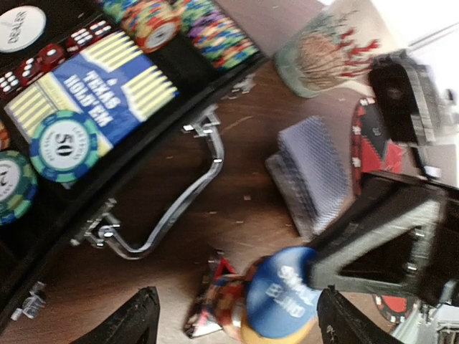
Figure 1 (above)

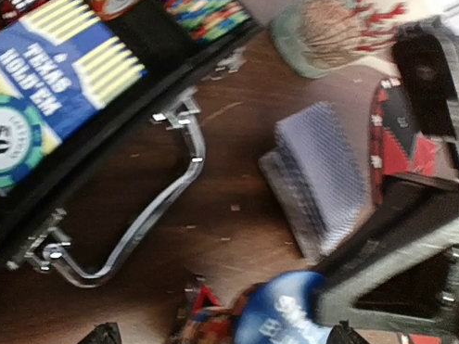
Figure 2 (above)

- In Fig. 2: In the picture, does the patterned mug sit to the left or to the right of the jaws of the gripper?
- right
